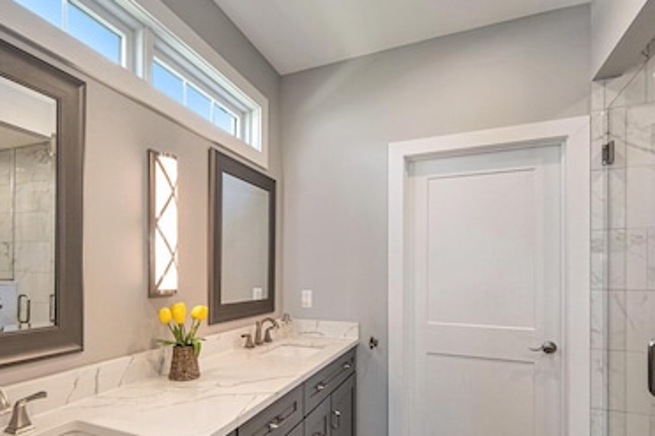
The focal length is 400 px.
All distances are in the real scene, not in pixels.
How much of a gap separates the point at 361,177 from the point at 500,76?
941 millimetres

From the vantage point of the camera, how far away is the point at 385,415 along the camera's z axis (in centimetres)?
246

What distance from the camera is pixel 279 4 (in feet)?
7.60

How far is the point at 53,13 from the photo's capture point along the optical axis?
139cm

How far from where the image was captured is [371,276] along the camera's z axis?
2.61 meters

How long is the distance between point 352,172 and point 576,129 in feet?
3.98

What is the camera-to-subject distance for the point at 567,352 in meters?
2.27

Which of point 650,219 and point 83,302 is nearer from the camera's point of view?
point 83,302

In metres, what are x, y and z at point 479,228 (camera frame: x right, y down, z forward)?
(0.89, 0.09, 2.56)

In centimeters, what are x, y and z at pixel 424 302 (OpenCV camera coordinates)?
(60, 56, 259)

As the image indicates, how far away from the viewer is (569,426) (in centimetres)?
218

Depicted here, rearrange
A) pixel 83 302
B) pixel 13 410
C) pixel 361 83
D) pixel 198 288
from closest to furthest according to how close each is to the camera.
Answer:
1. pixel 13 410
2. pixel 83 302
3. pixel 198 288
4. pixel 361 83

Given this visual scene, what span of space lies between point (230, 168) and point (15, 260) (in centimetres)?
129

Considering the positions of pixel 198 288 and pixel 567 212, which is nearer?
pixel 198 288

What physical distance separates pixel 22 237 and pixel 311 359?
136 cm

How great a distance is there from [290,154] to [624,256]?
2008 millimetres

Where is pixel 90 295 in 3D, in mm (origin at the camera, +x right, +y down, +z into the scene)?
(-869, 284, 1316)

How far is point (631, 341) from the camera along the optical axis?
2135 millimetres

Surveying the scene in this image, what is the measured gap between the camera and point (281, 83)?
3.03 meters

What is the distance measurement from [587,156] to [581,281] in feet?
2.16

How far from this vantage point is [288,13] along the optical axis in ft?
7.84

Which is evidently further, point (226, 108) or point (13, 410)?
point (226, 108)

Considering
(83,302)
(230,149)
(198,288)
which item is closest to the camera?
(83,302)
